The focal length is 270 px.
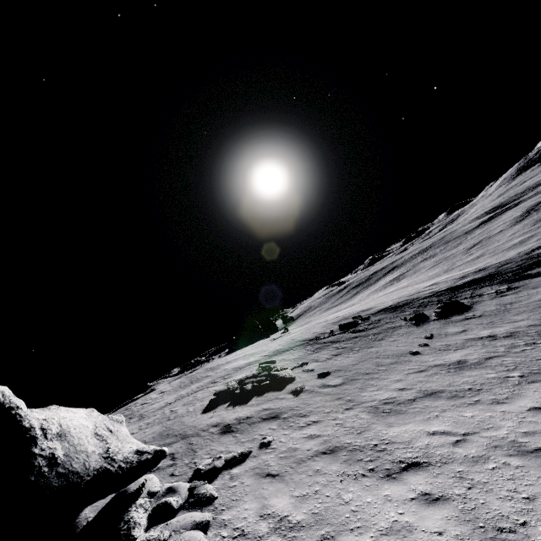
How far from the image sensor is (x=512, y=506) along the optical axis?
14.4 ft

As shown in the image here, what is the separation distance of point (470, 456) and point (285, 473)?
4.34m

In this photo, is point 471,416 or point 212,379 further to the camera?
point 212,379

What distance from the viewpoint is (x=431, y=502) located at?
4.92m

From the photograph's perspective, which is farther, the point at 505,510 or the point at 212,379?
the point at 212,379

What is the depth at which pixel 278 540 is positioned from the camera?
5.06 metres

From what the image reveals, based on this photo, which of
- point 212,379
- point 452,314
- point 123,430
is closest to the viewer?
point 123,430

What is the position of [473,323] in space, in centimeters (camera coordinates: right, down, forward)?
(1239, 322, 1648)

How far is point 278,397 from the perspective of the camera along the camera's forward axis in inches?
531

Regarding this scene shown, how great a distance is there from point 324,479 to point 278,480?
1.24m

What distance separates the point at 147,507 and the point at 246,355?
1014 inches

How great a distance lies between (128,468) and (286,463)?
14.0 feet

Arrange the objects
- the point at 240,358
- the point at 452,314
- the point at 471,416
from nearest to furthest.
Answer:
the point at 471,416 → the point at 452,314 → the point at 240,358

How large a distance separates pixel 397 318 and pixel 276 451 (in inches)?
739

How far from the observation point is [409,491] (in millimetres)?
5324

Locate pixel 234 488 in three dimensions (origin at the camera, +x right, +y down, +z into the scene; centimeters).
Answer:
(-95, 574, 714)

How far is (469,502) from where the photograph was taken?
4.69 meters

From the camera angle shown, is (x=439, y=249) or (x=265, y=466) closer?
(x=265, y=466)

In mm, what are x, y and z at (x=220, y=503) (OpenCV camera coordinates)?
(-1242, 5751, 6680)

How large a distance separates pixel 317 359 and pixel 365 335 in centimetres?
528

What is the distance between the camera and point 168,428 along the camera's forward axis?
13555 millimetres

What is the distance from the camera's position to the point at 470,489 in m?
4.95

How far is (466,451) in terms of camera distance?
597 cm
